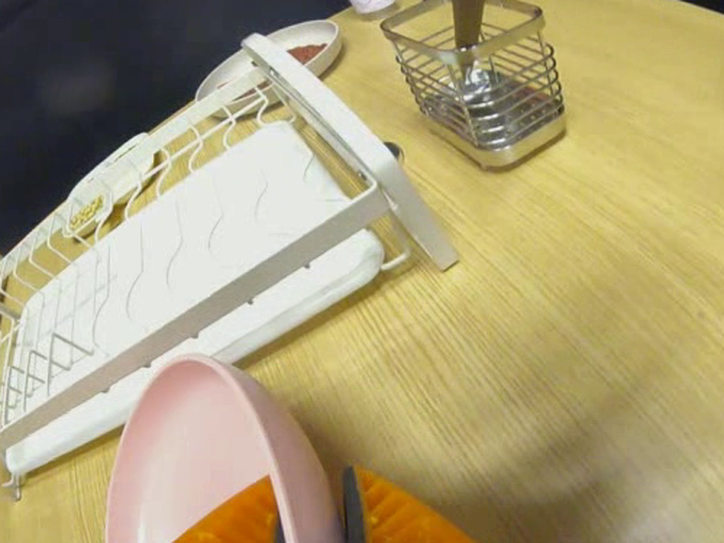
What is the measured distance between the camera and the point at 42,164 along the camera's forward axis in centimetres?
63.3

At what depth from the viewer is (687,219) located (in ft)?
0.66

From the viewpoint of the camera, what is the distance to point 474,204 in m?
0.28

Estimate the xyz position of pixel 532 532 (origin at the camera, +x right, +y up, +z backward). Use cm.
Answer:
(6.6, -11.0, -14.4)

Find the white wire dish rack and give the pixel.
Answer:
(188,270)

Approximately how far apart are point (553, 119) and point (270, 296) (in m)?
0.21

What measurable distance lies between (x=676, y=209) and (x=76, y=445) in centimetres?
41.4

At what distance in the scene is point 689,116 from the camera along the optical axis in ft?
0.80

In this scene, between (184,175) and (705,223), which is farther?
(184,175)

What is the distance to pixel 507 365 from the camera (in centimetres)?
20.0

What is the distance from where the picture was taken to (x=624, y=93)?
11.33 inches

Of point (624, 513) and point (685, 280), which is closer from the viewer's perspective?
point (624, 513)

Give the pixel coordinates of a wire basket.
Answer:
(477, 83)

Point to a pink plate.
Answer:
(206, 453)

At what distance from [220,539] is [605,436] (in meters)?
0.14

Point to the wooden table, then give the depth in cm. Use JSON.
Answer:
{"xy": [679, 320], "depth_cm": 17.3}

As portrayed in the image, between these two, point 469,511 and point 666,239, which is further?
point 666,239

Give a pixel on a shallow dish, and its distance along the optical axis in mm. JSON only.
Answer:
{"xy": [303, 38], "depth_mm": 551}

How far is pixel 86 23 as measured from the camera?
1.682 ft

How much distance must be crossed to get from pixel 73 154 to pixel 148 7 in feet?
0.97

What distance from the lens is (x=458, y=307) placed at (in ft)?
0.77

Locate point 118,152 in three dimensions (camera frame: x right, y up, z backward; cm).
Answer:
(-33.2, 19.2, -57.5)
